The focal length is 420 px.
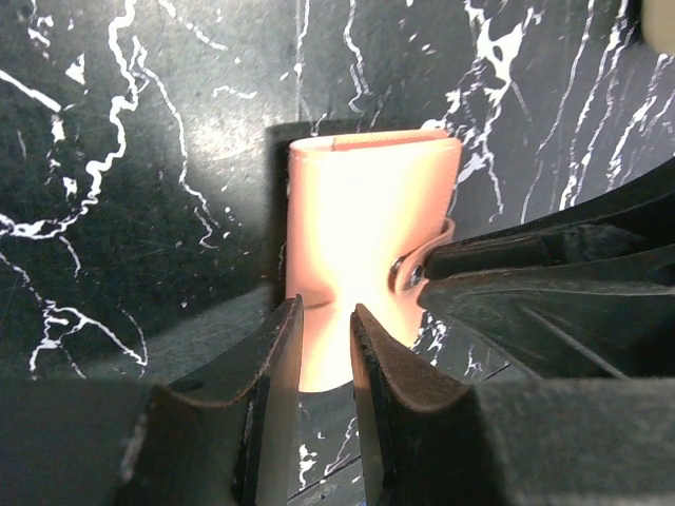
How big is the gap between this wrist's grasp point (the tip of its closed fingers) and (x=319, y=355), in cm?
3.0

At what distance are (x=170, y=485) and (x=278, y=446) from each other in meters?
0.06

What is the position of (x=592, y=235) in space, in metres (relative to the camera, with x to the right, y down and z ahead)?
(0.096, -0.007, 0.150)

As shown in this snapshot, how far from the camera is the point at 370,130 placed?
0.510ft

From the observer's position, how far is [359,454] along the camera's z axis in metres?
0.27

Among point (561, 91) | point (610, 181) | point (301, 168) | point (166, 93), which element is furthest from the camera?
point (610, 181)

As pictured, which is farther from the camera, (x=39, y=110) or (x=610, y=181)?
(x=610, y=181)

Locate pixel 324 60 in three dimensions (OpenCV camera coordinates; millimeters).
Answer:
(-2, -63, 133)

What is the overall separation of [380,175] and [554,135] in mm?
141

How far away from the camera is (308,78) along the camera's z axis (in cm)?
13.2

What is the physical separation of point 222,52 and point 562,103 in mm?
186

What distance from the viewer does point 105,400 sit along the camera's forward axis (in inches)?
1.30

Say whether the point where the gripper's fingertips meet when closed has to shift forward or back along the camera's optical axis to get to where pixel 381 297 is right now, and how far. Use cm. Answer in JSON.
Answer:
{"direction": "forward", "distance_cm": 2.3}

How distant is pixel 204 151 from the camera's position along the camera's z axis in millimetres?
125

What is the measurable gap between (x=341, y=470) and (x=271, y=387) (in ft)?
0.75

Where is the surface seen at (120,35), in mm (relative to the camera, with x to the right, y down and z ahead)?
(-51, -54, 100)

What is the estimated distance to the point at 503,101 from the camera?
0.623 ft

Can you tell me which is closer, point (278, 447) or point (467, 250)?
point (278, 447)

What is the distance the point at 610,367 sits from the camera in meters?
0.14

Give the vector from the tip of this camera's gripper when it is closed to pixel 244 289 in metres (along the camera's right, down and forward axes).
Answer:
(-0.031, -0.006, 0.008)

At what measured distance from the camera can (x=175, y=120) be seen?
4.58 inches

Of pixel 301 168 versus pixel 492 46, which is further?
pixel 492 46

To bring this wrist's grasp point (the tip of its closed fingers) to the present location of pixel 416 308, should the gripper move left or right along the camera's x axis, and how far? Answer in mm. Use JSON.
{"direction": "right", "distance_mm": 41}

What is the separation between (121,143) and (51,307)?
0.175 feet

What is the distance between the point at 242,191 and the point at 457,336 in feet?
0.62

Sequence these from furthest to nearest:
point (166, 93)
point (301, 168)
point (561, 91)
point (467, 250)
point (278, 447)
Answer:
point (561, 91) > point (467, 250) > point (301, 168) > point (166, 93) > point (278, 447)

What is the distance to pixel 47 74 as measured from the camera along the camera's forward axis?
0.316 feet
